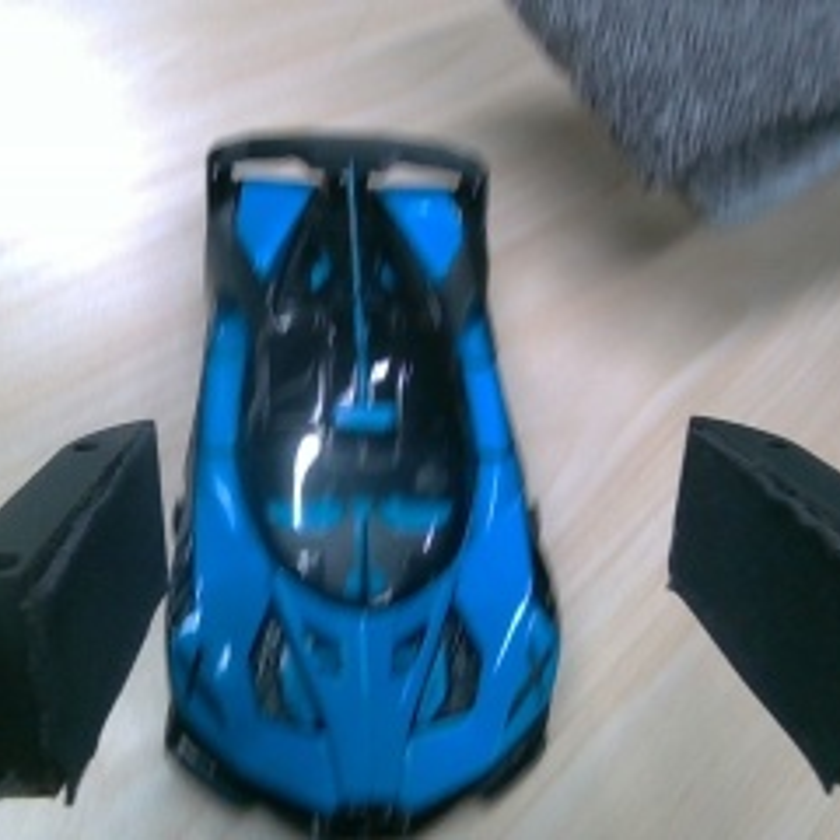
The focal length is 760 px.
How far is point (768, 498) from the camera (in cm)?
7.3
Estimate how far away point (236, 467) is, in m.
0.139
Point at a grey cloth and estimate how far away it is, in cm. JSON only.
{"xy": [750, 92], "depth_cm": 17.9}
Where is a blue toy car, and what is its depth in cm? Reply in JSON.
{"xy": [365, 614], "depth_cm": 12.7}
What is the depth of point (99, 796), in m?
0.128
